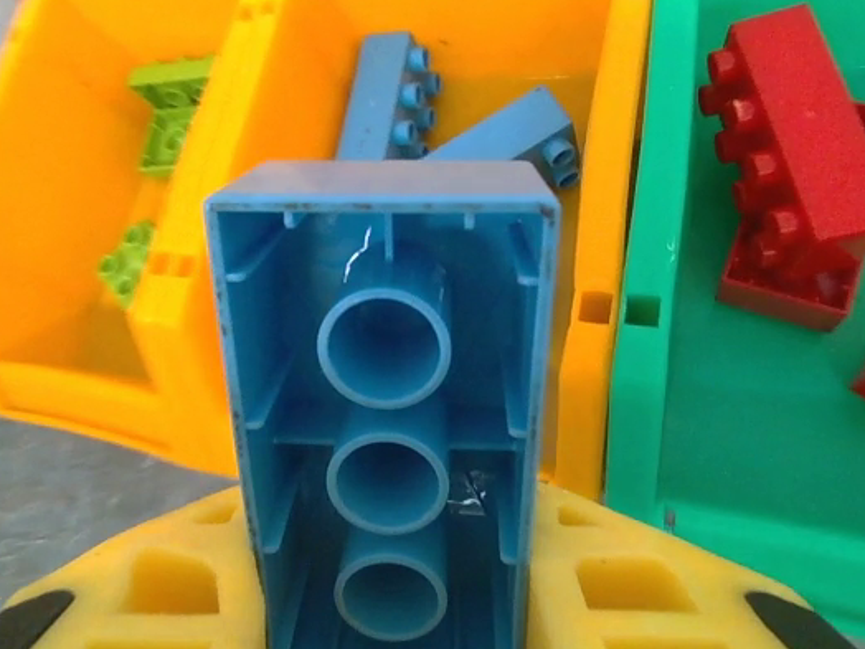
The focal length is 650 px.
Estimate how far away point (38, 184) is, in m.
0.263
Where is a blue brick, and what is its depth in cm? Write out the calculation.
Position in the image: (385, 289)
Endpoints: (233, 419), (540, 419)
Apparent size = 540 - 233 = 307 px
True size ~ 3.1 cm
Distance from the camera = focal length * true size / apparent size = 650 * 3.1 / 307 = 6.6 cm
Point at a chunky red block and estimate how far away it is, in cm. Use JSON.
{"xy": [817, 203], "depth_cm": 15.0}
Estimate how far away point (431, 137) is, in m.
0.257
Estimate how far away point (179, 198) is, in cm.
19.1
